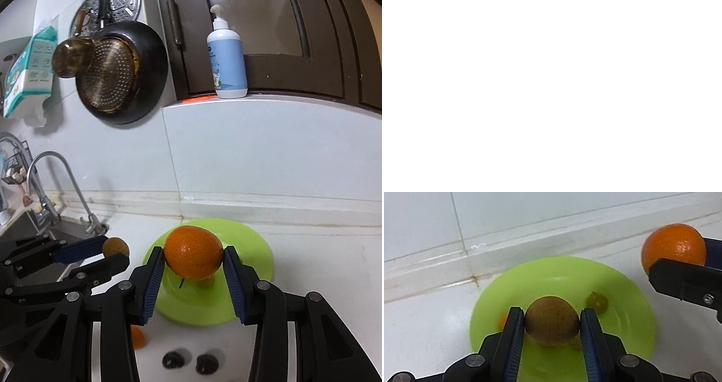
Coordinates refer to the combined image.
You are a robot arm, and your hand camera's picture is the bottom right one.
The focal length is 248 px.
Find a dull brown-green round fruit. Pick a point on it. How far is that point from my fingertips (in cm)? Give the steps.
Where the fingertips would meet: pixel (551, 316), depth ≈ 13.1 cm
Dull brown-green round fruit: pixel (551, 319), depth ≈ 11.1 cm
Ahead = object depth - fingertip depth = 11.1 - 13.1 = -2.0 cm
Right of the fingertips ≈ 0.0 cm
Down from the fingertips ≈ -0.3 cm
Total distance = √(ahead² + right² + down²) = √((-2.0)² + 0.0² + (-0.3)²) = 2.0 cm
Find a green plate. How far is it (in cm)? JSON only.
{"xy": [629, 301], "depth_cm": 29.9}
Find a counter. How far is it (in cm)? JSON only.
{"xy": [414, 329], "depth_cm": 28.2}
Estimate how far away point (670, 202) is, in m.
0.445
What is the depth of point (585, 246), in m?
0.407
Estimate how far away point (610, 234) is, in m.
0.415
